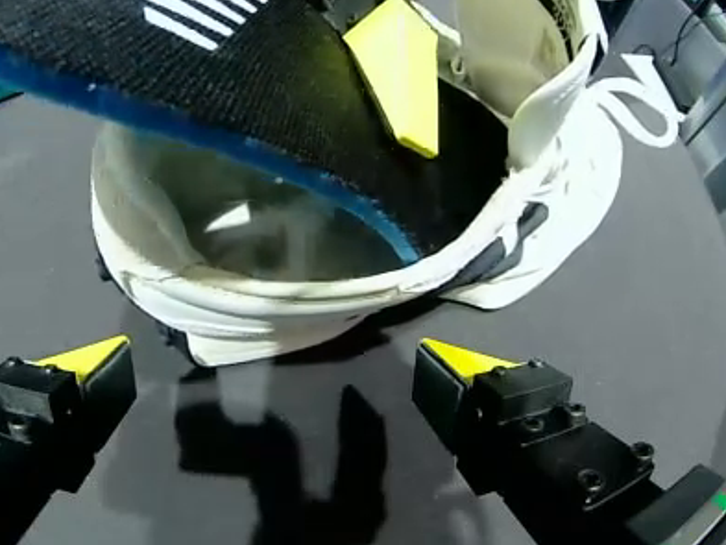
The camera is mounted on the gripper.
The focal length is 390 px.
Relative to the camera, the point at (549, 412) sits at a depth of 7.6 cm.
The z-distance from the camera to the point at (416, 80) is 9.2 cm.
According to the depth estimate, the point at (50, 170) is 19.3 cm from the camera.
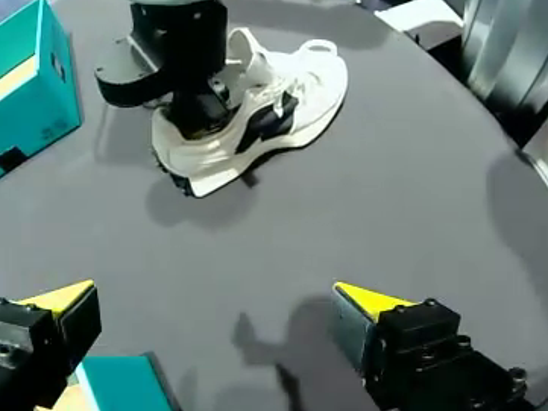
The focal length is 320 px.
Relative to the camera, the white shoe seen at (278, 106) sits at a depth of 37.1 cm.
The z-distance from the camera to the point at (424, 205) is 38.9 cm.
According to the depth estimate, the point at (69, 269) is 37.2 cm from the camera.
